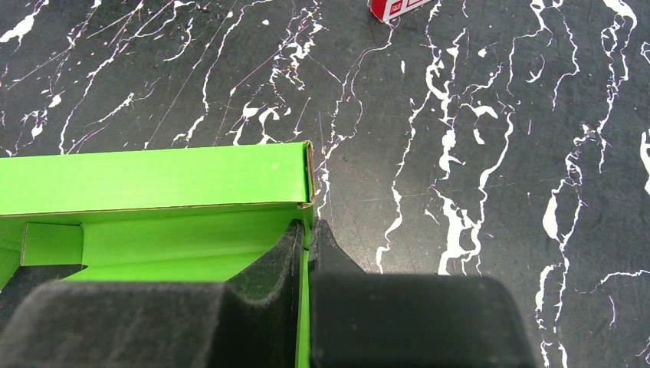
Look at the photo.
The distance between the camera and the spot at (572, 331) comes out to 17.5 cm.
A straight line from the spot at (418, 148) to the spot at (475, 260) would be 7.4 cm long.
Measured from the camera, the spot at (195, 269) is 17.3 cm away.
